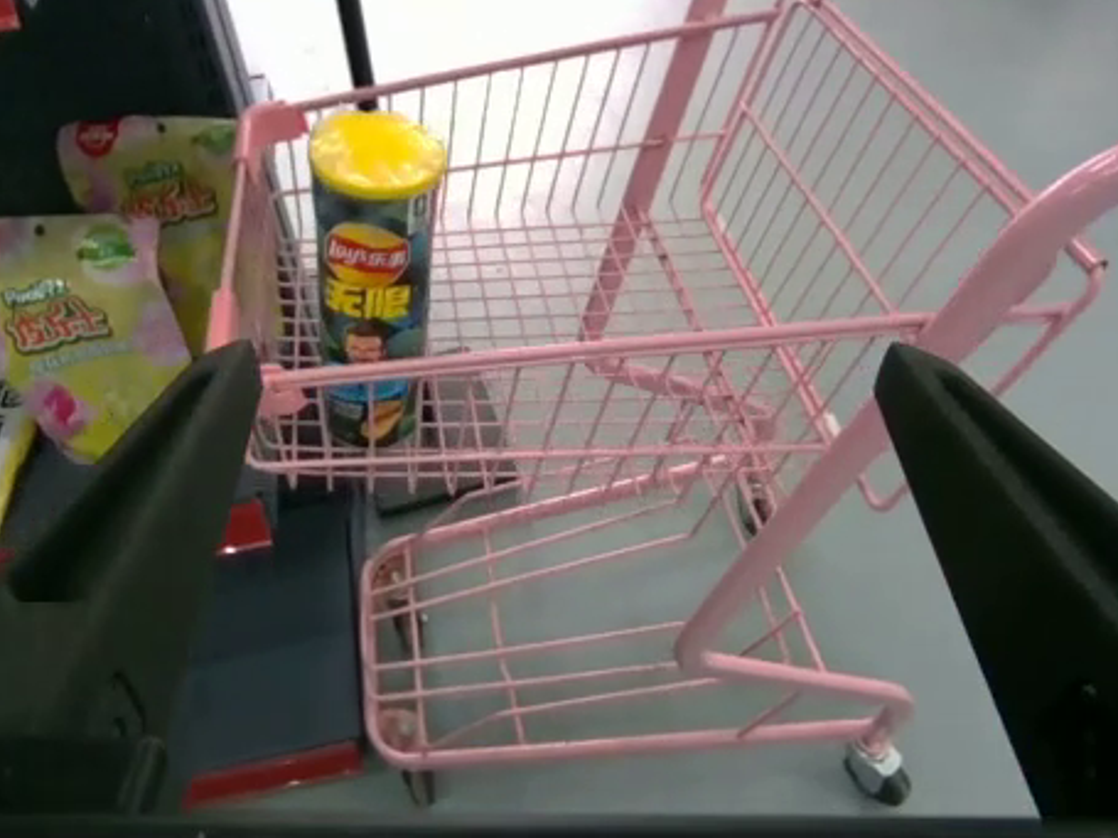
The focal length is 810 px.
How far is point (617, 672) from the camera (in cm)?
106.4
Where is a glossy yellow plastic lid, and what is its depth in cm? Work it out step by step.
Location: (377, 158)
Endpoints: (310, 156), (445, 156)
Span in pixels = 445 - 310 = 135 px
Physical span ≈ 6.7 cm
Distance = focal length × physical span / span in pixels = 810 × 6.7 / 135 = 40.2 cm
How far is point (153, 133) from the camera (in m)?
0.659
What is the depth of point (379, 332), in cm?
45.8
